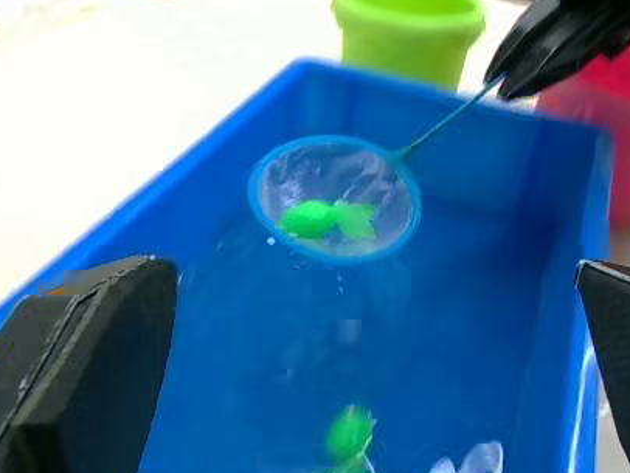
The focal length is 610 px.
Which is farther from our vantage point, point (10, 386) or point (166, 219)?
point (166, 219)

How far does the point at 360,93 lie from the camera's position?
358mm

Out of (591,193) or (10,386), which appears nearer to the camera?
(10,386)

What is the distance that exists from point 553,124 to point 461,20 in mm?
133

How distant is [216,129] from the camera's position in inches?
11.52

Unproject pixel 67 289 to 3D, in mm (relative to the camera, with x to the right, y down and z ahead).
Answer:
(-30, 7, 77)

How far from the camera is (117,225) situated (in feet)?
0.750

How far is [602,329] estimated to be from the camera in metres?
0.089

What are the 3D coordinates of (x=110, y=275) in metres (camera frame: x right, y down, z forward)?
(-0.027, 0.005, 0.081)

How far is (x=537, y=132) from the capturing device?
31.6cm

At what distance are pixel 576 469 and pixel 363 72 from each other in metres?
0.257

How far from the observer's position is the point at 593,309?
0.306 ft

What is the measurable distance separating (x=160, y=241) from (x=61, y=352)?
194 mm

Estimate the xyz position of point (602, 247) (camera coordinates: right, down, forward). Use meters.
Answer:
(0.116, 0.005, 0.240)

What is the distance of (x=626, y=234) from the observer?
367mm

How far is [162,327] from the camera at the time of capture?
3.74 inches

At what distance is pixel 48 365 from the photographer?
2.48 inches

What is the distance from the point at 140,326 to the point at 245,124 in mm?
231

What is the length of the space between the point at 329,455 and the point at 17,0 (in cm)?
60.1

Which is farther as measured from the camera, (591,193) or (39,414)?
(591,193)
